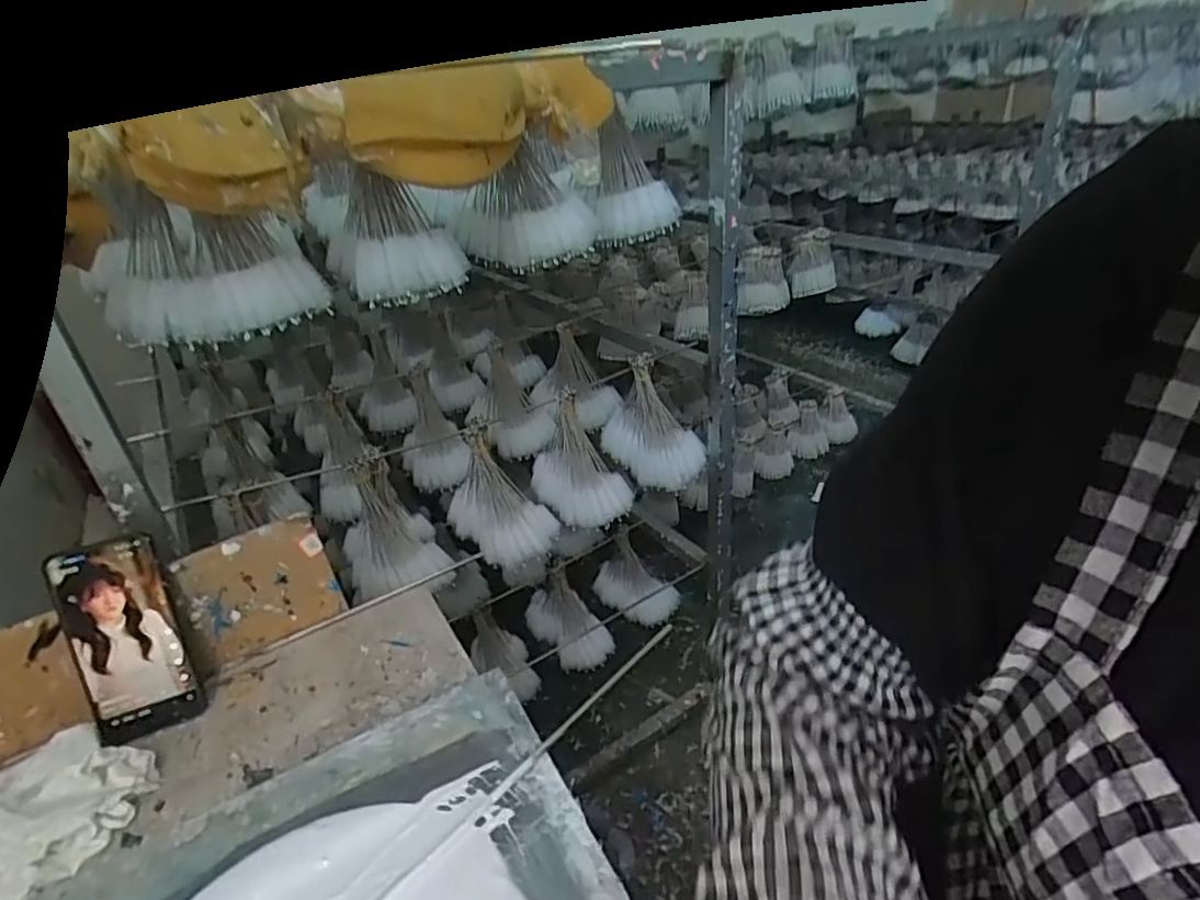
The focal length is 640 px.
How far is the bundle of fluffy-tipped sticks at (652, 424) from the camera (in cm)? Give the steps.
Edges: (631, 359), (701, 472)
Actual size across the view ≈ 22.0 cm
Size in pixels = √((701 − 631)² + (472 − 359)²) = 133 px
Distance from the camera = focal length × actual size ÷ size in pixels = 640 × 22.0 ÷ 133 = 105.9 cm
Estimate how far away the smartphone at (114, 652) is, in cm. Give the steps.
Edges: (84, 547), (152, 733)
Actual size across the view ≈ 16.2 cm
Size in pixels = √((152 − 84)² + (733 − 547)²) = 198 px
Distance from the camera = focal length × actual size ÷ size in pixels = 640 × 16.2 ÷ 198 = 52.4 cm
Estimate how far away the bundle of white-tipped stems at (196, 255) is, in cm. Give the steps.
Edges: (97, 254), (331, 305)
Actual size across the view ≈ 21.6 cm
Size in pixels = √((331 − 97)² + (305 − 254)²) = 239 px
Distance from the camera = focal length × actual size ÷ size in pixels = 640 × 21.6 ÷ 239 = 57.8 cm
